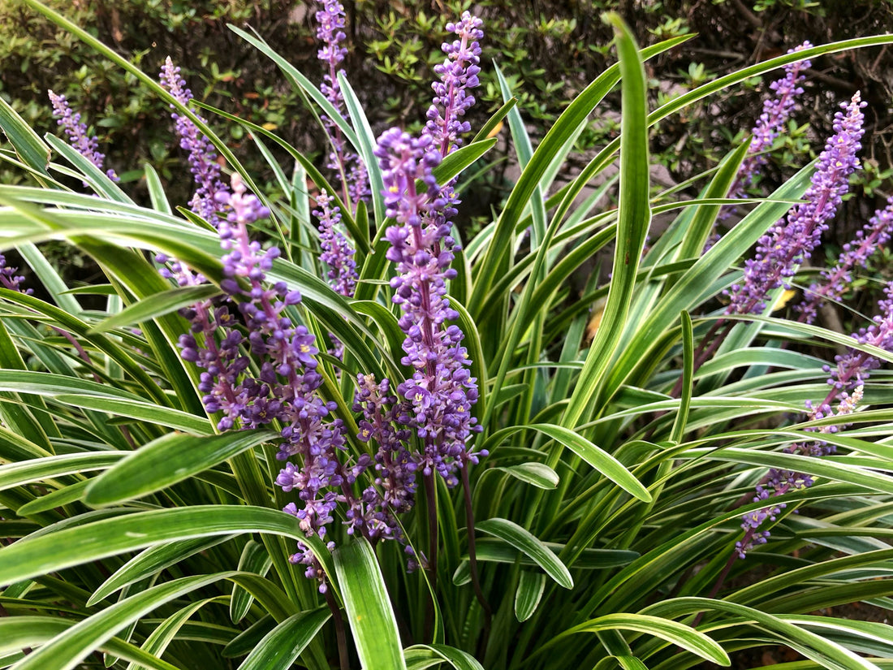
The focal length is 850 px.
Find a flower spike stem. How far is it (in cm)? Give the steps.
Pixel: (475, 561)
Edges: (463, 464), (485, 649)
Size in the image = √((485 - 463)² + (649 - 464)²) = 186 px
True size ≈ 7.5 cm
Depth = focal length × true size / size in the image = 850 × 7.5 / 186 = 34.3 cm
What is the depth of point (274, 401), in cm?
24.9
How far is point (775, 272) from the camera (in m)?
0.42
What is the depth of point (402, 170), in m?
0.23
